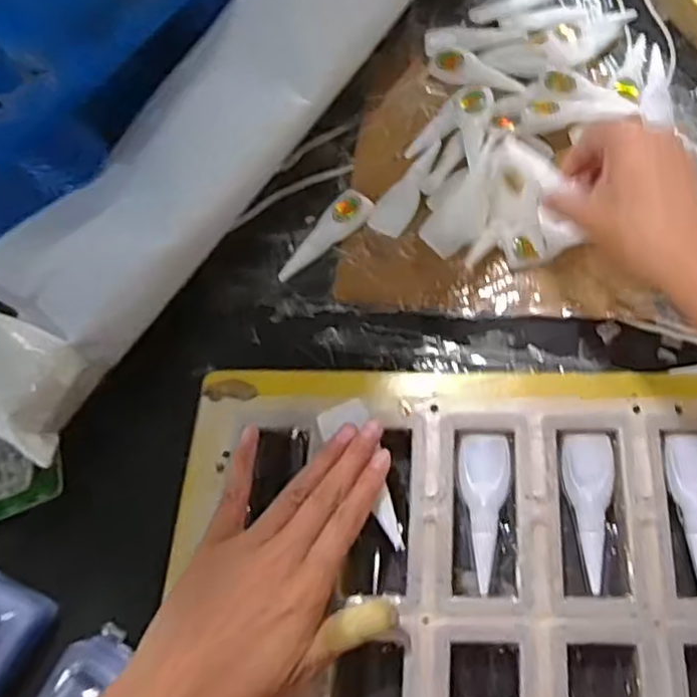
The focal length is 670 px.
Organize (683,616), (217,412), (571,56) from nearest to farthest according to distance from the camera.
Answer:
(683,616) → (217,412) → (571,56)

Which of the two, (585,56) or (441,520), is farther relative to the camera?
(585,56)

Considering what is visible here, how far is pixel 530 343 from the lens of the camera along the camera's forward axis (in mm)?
456

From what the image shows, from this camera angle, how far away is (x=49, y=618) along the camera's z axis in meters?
0.45

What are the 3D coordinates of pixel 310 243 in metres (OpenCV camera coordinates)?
(-0.024, -0.079, 0.503)

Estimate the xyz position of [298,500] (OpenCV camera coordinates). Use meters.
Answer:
(-0.023, 0.080, 0.383)

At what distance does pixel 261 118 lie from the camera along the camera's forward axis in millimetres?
469

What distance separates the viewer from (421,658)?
37.4 centimetres

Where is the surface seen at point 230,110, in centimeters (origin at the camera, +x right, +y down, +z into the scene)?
(-7.8, -16.4, 46.6)

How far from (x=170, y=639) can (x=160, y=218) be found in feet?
0.78

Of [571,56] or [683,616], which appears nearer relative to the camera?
[683,616]

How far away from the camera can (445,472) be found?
40.6 centimetres

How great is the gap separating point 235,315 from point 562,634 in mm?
295

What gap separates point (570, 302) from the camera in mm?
456

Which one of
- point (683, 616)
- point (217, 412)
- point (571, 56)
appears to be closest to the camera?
point (683, 616)

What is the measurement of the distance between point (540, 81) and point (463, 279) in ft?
0.58

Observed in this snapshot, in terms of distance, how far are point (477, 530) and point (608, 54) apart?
0.40 meters

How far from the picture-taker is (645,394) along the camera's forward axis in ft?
1.29

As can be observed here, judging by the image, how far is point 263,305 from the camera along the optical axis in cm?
49.9

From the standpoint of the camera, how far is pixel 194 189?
1.492 ft

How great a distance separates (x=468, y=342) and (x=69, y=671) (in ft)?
0.96

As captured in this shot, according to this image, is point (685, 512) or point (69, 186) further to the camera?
point (69, 186)

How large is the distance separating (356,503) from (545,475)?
11.1 cm
